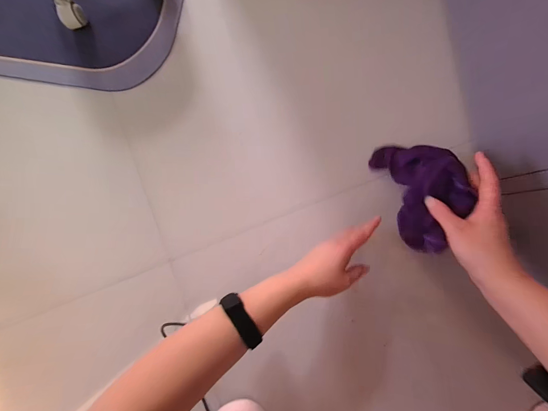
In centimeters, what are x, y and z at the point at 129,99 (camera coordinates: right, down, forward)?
(-27.6, -20.4, 48.2)

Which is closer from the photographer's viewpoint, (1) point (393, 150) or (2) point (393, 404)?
(1) point (393, 150)

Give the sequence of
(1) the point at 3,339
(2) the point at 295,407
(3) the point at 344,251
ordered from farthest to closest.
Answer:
1. (1) the point at 3,339
2. (2) the point at 295,407
3. (3) the point at 344,251

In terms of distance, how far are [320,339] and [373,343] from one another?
10.5 centimetres

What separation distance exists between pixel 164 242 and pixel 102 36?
0.44 meters

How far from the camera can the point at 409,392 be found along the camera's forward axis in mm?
561

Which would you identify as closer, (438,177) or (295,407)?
(438,177)

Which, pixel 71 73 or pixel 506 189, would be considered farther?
pixel 71 73

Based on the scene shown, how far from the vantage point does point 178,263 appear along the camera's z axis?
1.555 feet

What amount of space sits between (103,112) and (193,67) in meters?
0.20

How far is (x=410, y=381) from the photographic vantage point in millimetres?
568

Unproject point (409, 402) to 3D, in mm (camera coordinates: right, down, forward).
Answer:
(299, 433, 554)

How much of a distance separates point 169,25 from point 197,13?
0.224 ft

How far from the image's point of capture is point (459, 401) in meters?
0.53

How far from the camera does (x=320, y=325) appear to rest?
1.545 feet

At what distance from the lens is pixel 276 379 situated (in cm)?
44.0

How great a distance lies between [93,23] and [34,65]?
0.474 feet

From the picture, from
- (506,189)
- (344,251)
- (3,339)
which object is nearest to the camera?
(344,251)

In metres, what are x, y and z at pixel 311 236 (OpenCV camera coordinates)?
(0.074, 0.064, 0.509)

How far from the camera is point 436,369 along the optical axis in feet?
1.85

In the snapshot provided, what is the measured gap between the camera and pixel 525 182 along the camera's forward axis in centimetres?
36.8

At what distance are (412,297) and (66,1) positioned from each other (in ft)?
3.12

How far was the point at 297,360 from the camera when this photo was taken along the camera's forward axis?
0.45 metres
